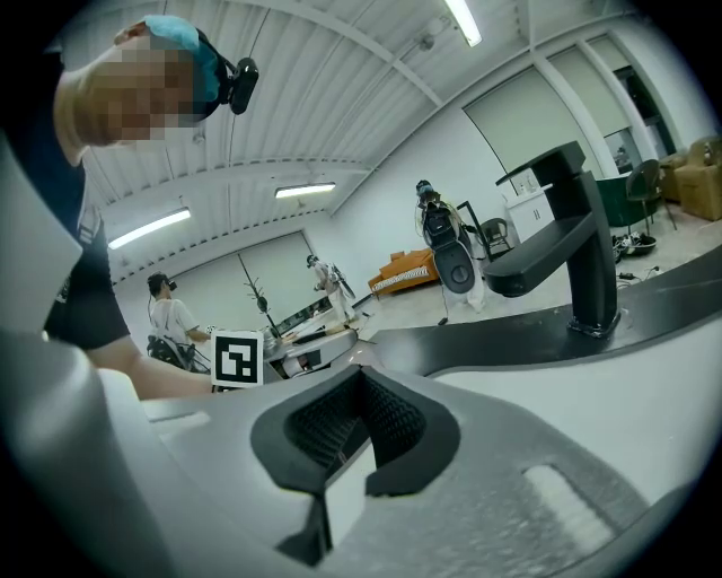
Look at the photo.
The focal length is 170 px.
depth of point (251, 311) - 330 cm.
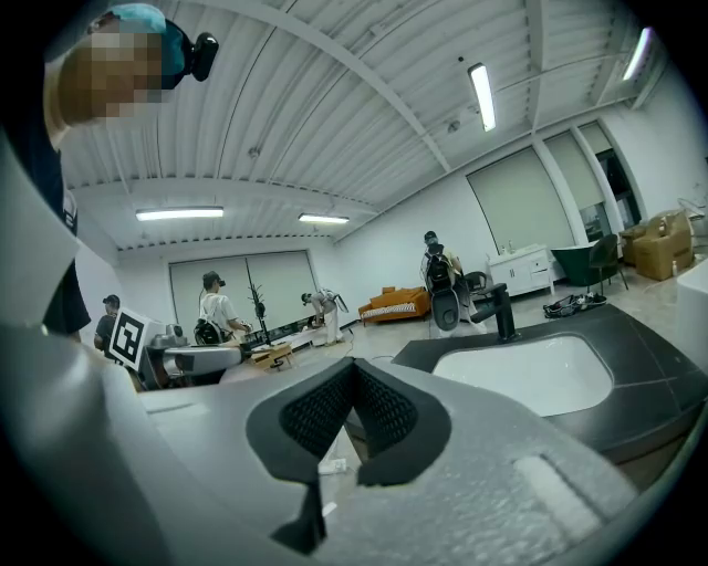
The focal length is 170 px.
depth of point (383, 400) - 6 cm.
